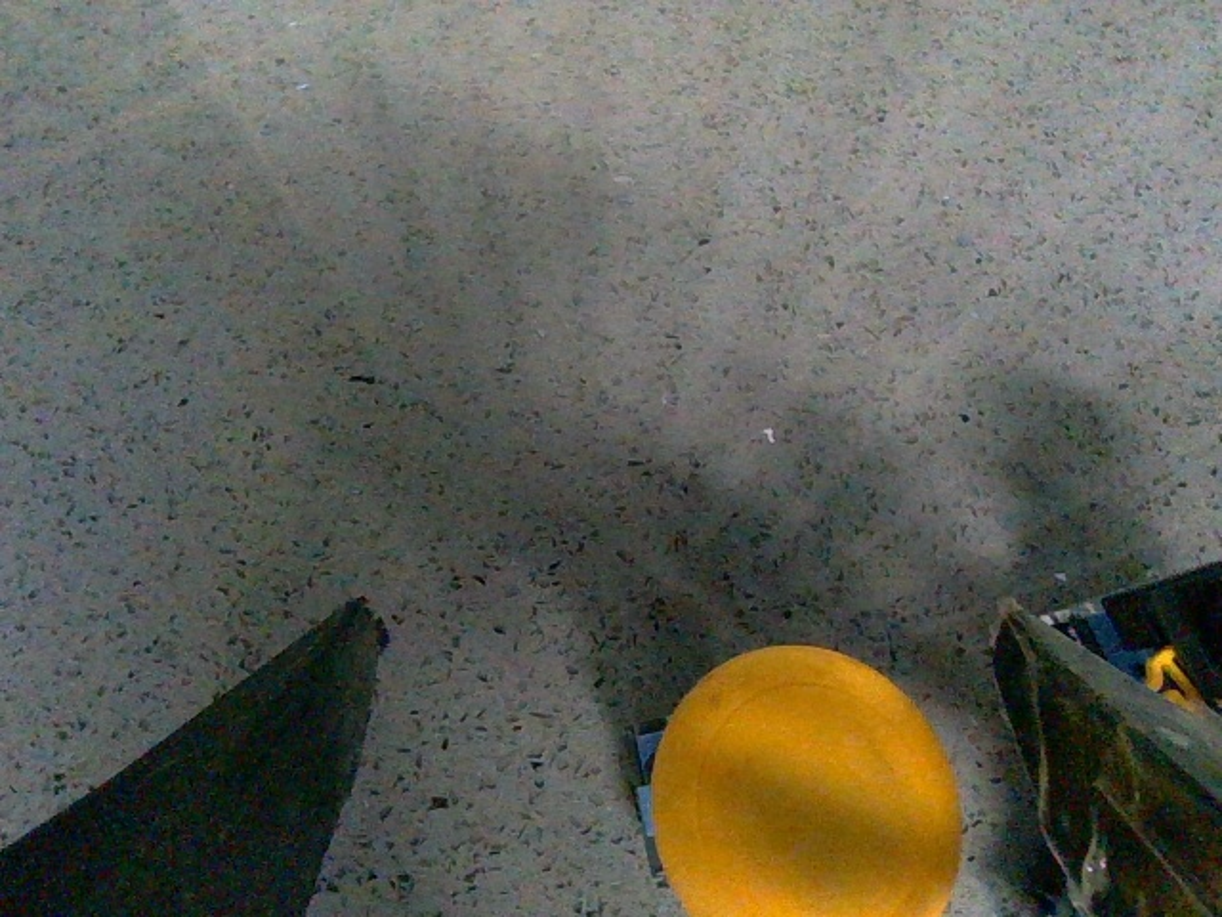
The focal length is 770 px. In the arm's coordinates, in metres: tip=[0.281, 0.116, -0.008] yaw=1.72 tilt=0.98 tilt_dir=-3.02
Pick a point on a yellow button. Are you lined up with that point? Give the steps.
Yellow button: pixel (806, 784)
Going straight down, the gripper lands at: (631, 710)
Error right in the image ≈ 0.013 m
Error up in the image ≈ -0.020 m
Image right, in the arm's axes = (cos(yaw), sin(yaw)) = (cos(1.72), sin(1.72)) = (-0.149, 0.989)
Image up, in the arm's axes = (-sin(yaw), cos(yaw)) = (-0.989, -0.149)
Move = error right × image right + error up × image up = 0.013 × (-0.149, 0.989) + (-0.020) × (-0.989, -0.149) = (0.018, 0.016) m
New position = tip + move = (0.281, 0.116) + (0.018, 0.016) = (0.299, 0.132) m
Distance to move = √(0.018² + 0.016²) = 0.024 m
Lined up (within 0.02 m)? 0.024 ≥ 0.02, so no
